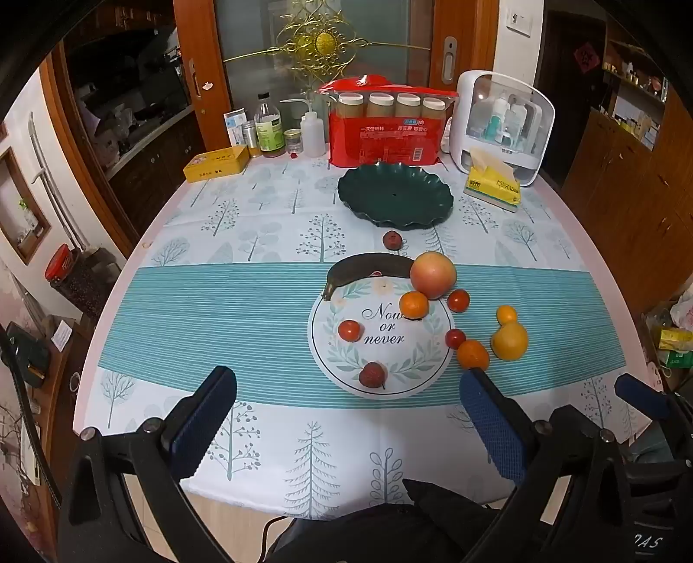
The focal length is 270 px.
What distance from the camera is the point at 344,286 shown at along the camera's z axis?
1.311 ft

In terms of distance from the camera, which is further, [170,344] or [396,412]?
[170,344]

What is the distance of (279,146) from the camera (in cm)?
65.7

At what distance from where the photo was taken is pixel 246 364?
1.079 ft

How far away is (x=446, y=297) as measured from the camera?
0.38m

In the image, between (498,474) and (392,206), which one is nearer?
(498,474)

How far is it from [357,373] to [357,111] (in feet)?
1.70

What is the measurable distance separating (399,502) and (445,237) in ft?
1.40

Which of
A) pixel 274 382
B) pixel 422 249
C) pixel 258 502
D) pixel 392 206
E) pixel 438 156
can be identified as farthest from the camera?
pixel 438 156

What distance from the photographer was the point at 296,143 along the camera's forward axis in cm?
66.1

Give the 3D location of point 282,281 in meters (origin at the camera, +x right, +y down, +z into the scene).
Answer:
(-0.097, -0.019, 0.407)

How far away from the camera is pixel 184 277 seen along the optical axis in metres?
0.42

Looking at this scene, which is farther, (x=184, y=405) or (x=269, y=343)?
(x=269, y=343)

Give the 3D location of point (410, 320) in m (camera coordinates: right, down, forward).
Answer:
(0.091, 0.037, 0.362)

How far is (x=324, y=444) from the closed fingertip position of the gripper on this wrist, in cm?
19.6

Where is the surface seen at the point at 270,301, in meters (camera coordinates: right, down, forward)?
(-0.110, 0.011, 0.387)

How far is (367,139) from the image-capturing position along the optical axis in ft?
1.77

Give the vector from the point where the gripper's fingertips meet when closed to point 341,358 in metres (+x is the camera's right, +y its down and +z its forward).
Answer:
(-0.004, 0.047, 0.203)

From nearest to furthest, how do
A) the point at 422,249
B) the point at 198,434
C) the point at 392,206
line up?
the point at 198,434 < the point at 422,249 < the point at 392,206

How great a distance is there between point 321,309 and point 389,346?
0.358ft

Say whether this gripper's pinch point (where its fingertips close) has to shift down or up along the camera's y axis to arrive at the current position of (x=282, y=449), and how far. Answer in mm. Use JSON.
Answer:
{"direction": "down", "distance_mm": 145}

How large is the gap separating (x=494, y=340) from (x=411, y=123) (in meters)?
0.50

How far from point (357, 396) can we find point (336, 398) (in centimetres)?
2.5

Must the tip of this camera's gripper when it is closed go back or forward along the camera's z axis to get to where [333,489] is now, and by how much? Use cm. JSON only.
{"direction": "forward", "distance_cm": 10.7}

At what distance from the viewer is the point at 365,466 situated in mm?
253

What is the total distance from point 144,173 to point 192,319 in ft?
4.66

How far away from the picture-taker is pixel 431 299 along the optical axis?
0.38 metres
